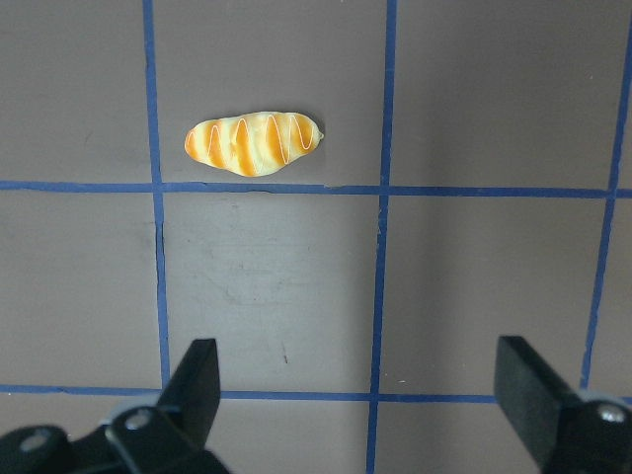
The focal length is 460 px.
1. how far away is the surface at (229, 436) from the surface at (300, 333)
Approximately 15.5cm.
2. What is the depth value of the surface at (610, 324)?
Its depth is about 50.8cm.
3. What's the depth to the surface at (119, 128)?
Estimated at 47.0cm.
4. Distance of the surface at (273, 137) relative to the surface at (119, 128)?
~16.5cm
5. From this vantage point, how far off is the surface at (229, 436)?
The surface at (229, 436) sits about 54.1cm away.
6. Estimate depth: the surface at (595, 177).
The camera is 47.6cm from the surface at (595, 177).
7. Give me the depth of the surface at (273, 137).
Looks like 43.5cm.
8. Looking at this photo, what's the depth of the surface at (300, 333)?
51.5cm.
